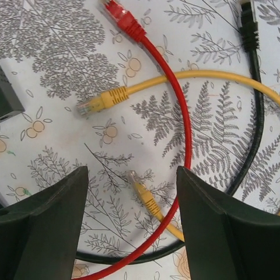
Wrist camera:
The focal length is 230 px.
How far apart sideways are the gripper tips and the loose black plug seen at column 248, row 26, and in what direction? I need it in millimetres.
96 millimetres right
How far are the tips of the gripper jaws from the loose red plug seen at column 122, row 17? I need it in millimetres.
about 118 millimetres
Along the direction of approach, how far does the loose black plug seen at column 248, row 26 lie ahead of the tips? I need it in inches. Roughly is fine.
about 5 inches
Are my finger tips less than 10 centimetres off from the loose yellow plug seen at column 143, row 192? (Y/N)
Y
